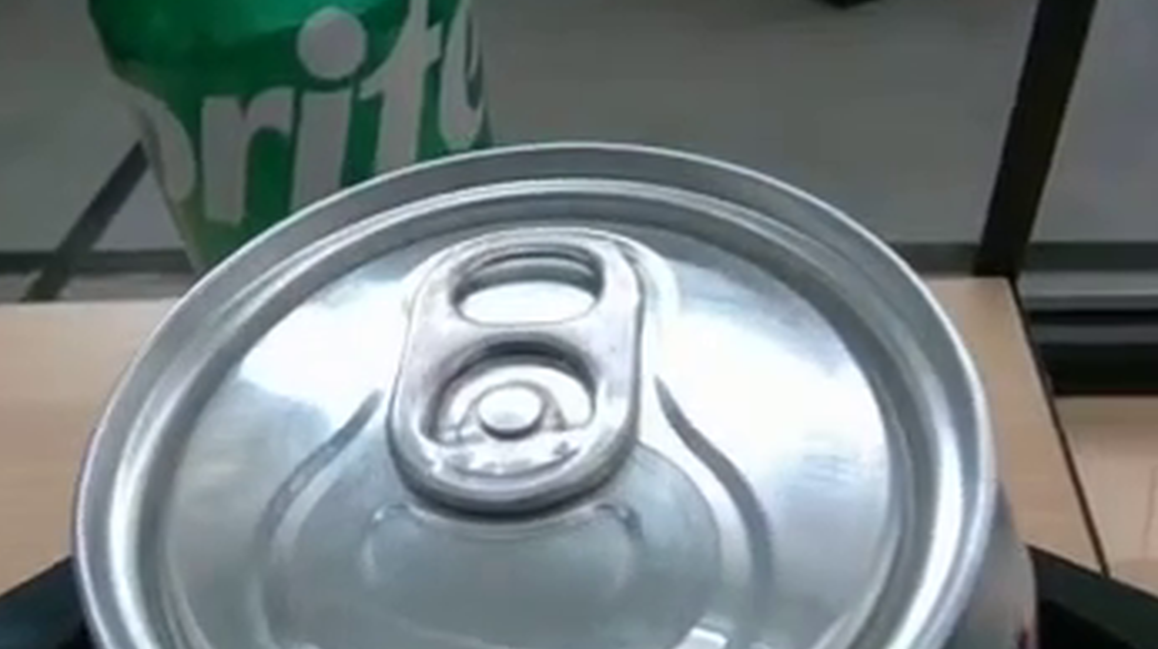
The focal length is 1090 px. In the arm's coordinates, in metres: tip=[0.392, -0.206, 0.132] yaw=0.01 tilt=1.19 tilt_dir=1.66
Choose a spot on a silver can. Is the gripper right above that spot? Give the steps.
Silver can: at (533, 540)
Spot straight below the gripper: (582, 565)
Error right in the picture ~ 0.001 m
Error up in the picture ~ -0.023 m (measured parallel to the ground, though from here the point appears above the landing spot)
Picture right, in the arm's axes = (cos(yaw), sin(yaw)) = (cos(0.01), sin(0.01)) = (1.000, 0.010)
Picture up, in the arm's axes = (-sin(yaw), cos(yaw)) = (-0.010, 1.000)
Move = error right * picture right + error up * picture up = 0.001 * (1.000, 0.010) + (-0.023) * (-0.010, 1.000) = (0.001, -0.023) m
New position = tip + move = (0.392, -0.206) + (0.001, -0.023) = (0.393, -0.229) m
Length of the move = sqrt(0.001**2 + (-0.023)**2) = 0.023 m
Lined up (within 0.02 m)? 0.023 >= 0.02, so no
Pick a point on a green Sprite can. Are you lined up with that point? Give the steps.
Green Sprite can: at (299, 21)
Spot straight below the gripper: (582, 565)
Error right in the picture ~ -0.033 m
Error up in the picture ~ 0.092 m
Picture right, in the arm's axes = (cos(yaw), sin(yaw)) = (cos(0.01), sin(0.01)) = (1.000, 0.010)
Picture up, in the arm's axes = (-sin(yaw), cos(yaw)) = (-0.010, 1.000)
Move = error right * picture right + error up * picture up = -0.033 * (1.000, 0.010) + 0.092 * (-0.010, 1.000) = (-0.034, 0.092) m
New position = tip + move = (0.392, -0.206) + (-0.034, 0.092) = (0.358, -0.114) m
Length of the move = sqrt((-0.034)**2 + 0.092**2) = 0.098 m
Lined up (within 0.02 m)? 0.098 >= 0.02, so no
